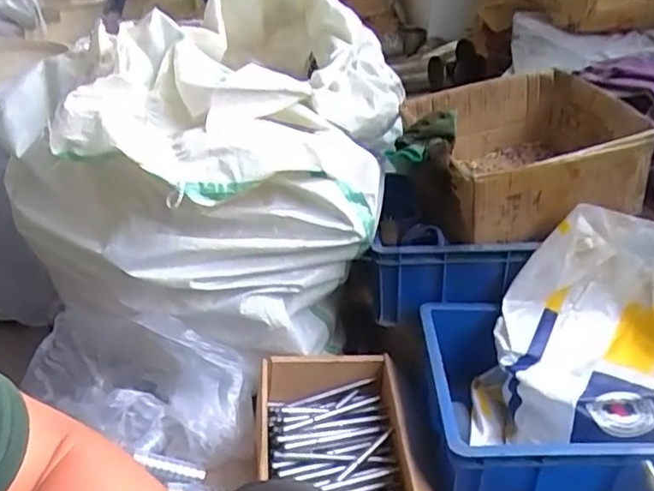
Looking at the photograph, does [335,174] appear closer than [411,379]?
Yes

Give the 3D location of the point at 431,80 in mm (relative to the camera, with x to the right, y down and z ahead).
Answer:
(258, -406, 1494)

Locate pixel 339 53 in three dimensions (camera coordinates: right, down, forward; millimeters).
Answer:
(21, -326, 1033)

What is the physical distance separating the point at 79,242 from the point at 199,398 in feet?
0.91

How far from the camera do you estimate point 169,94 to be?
85.2cm

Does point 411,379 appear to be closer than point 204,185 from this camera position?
No

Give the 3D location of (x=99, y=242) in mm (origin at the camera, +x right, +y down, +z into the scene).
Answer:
(-317, -5, 854)

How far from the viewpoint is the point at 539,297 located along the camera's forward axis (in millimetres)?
904

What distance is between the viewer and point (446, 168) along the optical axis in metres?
0.87

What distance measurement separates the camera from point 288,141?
0.83m

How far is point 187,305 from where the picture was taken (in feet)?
2.95

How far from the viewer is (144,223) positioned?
34.20 inches

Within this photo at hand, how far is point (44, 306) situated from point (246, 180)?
25.86 inches

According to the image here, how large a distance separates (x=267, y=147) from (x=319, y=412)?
382mm

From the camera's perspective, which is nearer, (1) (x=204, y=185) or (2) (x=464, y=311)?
(1) (x=204, y=185)

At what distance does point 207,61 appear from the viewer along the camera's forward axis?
36.35 inches

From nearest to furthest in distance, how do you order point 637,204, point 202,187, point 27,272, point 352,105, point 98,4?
point 202,187 → point 637,204 → point 352,105 → point 27,272 → point 98,4

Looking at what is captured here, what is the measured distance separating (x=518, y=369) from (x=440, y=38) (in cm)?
121.0

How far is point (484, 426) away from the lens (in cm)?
83.1

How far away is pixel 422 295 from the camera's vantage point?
94.5 cm

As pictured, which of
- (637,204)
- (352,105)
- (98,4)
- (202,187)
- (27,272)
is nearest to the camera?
(202,187)

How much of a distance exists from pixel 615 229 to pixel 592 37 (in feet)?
1.78

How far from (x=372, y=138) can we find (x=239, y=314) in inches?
15.09
